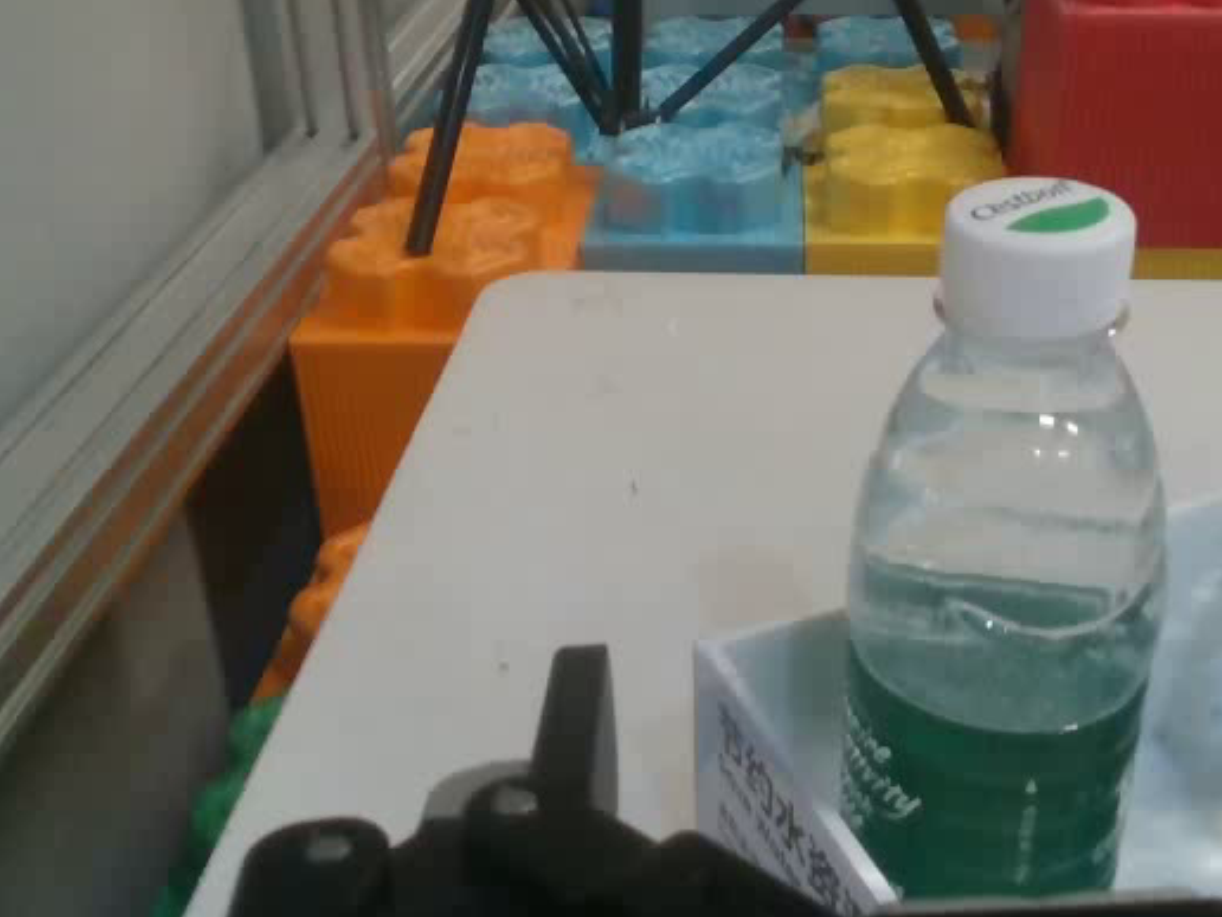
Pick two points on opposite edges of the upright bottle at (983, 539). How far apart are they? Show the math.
Actual size ≈ 5.7 cm
Edge pixels: (853, 530), (1165, 552)
Size in the image = √((1165 - 853)² + (552 - 530)²) = 313 px
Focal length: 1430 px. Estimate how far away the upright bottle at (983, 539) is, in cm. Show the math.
Distance = focal length · actual size / size in the image = 1430 · 5.7 / 313 = 26.0 cm
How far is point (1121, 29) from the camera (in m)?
0.851
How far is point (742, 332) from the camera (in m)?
0.613
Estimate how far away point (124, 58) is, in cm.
78.0
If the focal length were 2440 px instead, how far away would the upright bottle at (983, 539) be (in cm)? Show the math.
Distance = focal length · actual size / size in the image = 2440 · 5.7 / 313 = 44.4 cm
